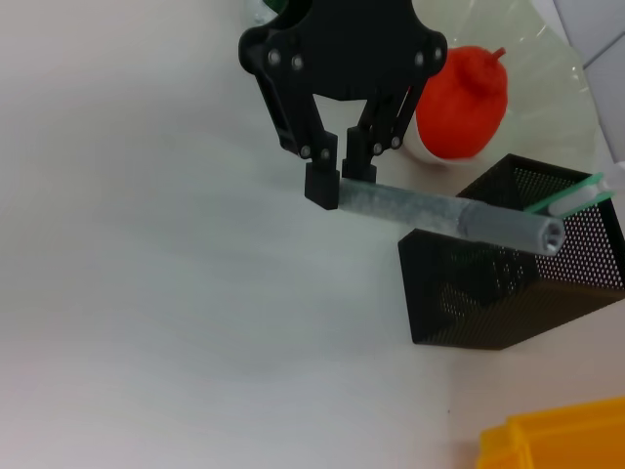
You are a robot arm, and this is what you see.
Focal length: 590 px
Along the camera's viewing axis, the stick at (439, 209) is 8 in out.
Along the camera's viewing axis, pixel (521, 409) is 15 in out.
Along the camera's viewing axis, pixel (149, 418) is 11 in out.
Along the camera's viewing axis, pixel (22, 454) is 10 in out.
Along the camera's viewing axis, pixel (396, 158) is 17 in out.
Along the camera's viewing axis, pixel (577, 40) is 24 in out.
